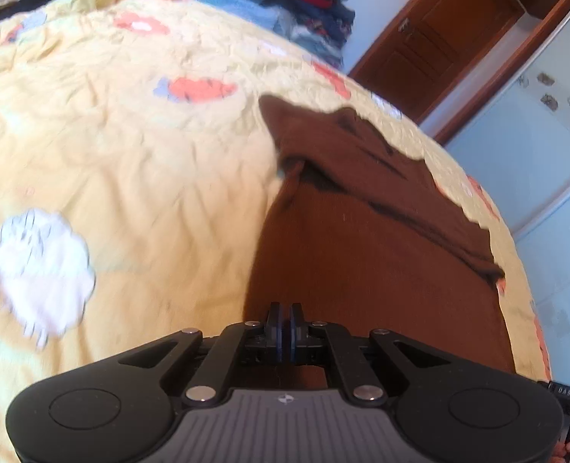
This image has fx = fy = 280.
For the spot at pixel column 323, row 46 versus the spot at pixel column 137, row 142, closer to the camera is the spot at pixel column 137, row 142.
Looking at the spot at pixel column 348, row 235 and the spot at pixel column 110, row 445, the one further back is the spot at pixel column 348, row 235.
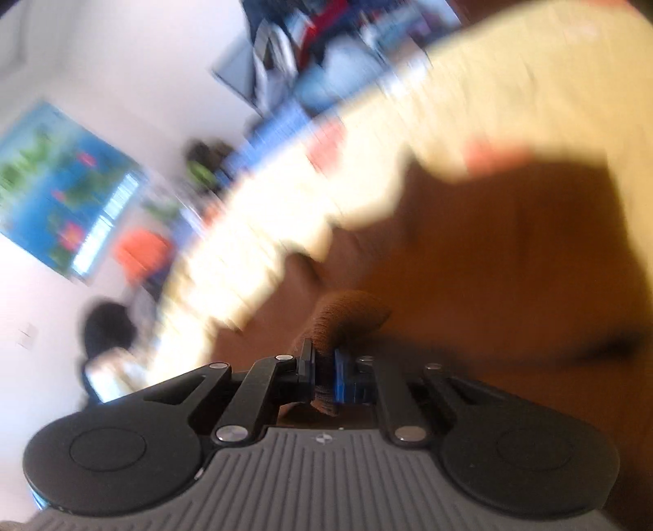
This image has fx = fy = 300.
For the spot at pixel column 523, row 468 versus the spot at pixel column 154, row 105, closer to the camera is the spot at pixel column 523, row 468.
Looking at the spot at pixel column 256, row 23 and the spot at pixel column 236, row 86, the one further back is the spot at pixel column 236, row 86.
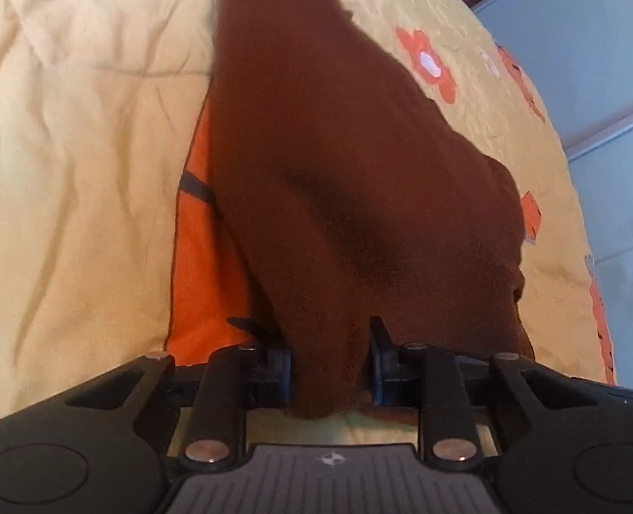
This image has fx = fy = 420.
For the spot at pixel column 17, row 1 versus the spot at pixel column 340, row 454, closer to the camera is the spot at pixel column 340, row 454.
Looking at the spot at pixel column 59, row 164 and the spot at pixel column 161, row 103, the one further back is the spot at pixel column 161, row 103.
